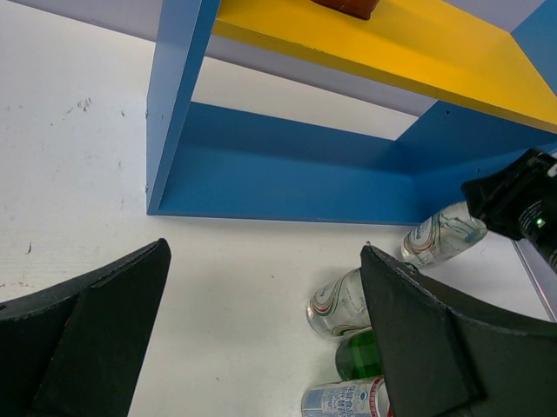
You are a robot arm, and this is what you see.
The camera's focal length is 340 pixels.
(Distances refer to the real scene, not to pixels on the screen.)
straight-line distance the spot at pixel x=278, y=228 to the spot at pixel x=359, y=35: 0.280 m
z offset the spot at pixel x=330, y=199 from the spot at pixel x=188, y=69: 0.313 m
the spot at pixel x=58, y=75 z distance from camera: 0.470 m
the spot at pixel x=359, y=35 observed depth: 0.301 m
